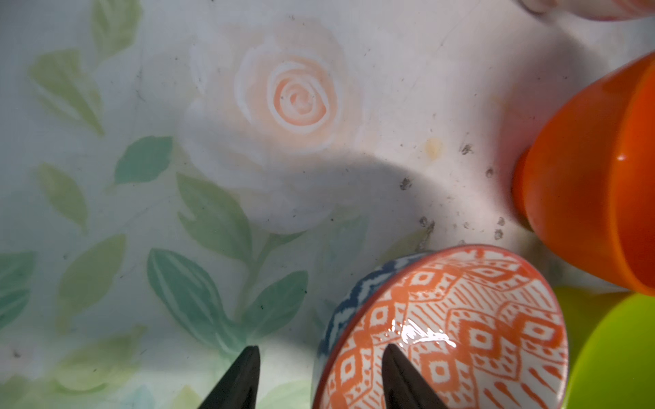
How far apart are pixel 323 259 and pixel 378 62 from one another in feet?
0.338

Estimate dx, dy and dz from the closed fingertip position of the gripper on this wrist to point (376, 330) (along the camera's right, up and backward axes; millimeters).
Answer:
(31, -8, -33)

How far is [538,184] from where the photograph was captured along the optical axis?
0.409 ft

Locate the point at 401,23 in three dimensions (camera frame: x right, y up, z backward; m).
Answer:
(0.044, 0.100, -0.124)

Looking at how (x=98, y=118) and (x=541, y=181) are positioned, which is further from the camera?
(x=541, y=181)

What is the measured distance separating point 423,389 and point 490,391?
0.080 m

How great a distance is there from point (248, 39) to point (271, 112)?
31 millimetres

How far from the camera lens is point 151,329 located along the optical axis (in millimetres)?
104

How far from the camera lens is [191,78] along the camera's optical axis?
10.1 cm

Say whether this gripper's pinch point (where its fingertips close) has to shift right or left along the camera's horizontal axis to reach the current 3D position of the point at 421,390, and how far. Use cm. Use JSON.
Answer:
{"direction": "right", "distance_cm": 3.0}

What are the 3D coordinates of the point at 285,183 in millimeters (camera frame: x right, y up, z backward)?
(-18, 16, -115)

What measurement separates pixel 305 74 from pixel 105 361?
0.154 m

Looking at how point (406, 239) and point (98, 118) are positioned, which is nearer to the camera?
point (98, 118)

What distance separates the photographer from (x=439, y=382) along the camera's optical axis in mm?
128

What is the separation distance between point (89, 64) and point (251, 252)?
96 millimetres

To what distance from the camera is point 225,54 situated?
0.103m

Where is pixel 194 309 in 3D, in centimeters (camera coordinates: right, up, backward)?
(-6.0, -4.1, -10.9)

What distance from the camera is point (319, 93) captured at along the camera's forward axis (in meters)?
0.116

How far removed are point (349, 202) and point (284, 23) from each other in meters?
0.087

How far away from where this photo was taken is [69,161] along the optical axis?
92mm

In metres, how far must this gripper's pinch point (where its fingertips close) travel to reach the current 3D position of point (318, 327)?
0.030

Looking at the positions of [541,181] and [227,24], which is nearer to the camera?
[227,24]

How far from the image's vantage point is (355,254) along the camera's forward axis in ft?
0.418

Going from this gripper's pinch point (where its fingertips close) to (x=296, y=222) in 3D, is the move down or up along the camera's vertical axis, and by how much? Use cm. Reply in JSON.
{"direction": "up", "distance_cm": 4.8}

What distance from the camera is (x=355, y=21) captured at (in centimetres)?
11.8
